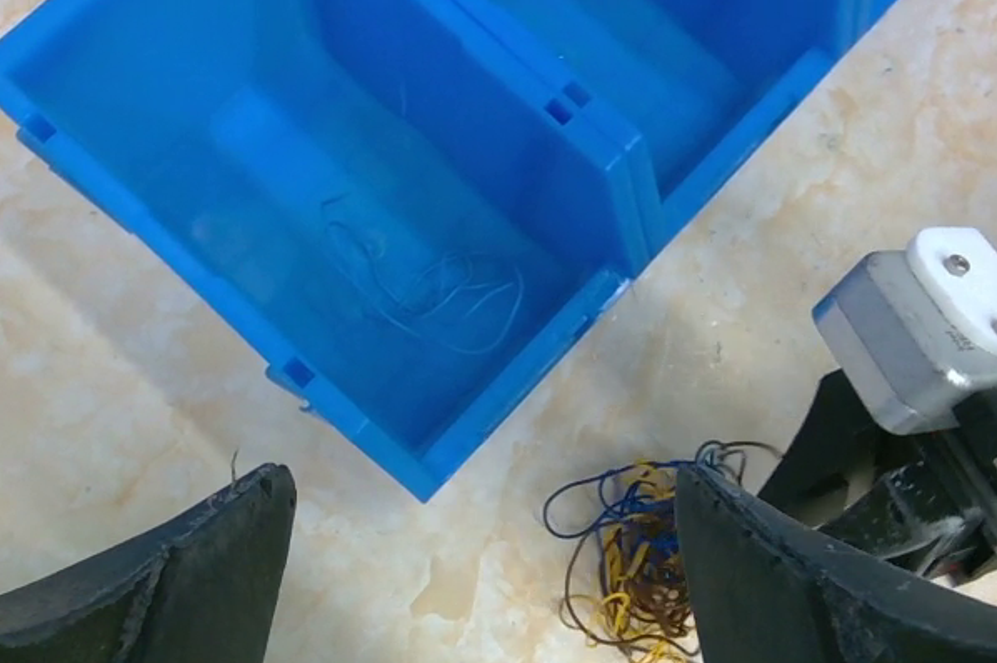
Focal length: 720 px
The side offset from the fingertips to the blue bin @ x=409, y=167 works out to 3.9 centimeters left.
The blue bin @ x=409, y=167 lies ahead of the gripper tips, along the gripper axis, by 25.9 centimeters.
